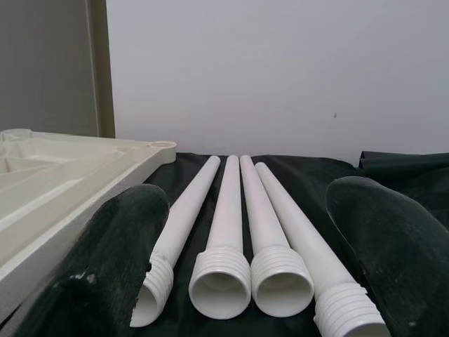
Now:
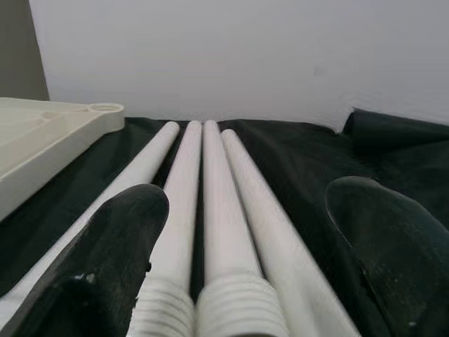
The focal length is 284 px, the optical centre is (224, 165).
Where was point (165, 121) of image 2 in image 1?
[209, 156]
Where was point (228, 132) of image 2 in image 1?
[260, 164]
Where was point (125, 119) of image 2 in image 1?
[177, 153]
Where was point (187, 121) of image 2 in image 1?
[226, 156]
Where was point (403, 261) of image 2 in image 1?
on the gripper
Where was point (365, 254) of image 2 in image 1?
on the gripper
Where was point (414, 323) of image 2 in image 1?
on the gripper
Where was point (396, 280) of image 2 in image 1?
on the gripper
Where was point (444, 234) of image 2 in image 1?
on the gripper
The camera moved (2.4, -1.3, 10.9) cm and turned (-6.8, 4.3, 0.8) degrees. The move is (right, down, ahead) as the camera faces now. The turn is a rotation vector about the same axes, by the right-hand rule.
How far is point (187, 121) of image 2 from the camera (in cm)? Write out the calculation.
Match in image 1: (226, 156)
Lens distortion: small
Corrected for the turn = (226, 156) rotated by (6.8, -4.3, -0.8) degrees = (204, 122)
Disparity in x = 204 - 187 = 17 px
Pixels from centre = 204 - 224 = -20 px
Depth = (focal length × move right - pixels from centre × move ahead) / disparity = (284 × 2.4 - (-20) × 10.9) / 17 = (681.6 - (-218)) / 17 = 899.6 / 17 = 52.9 cm
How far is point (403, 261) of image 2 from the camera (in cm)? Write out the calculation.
Match in image 1: it moves with the camera, so can't triangulate
Depth ≈ 6.5 cm
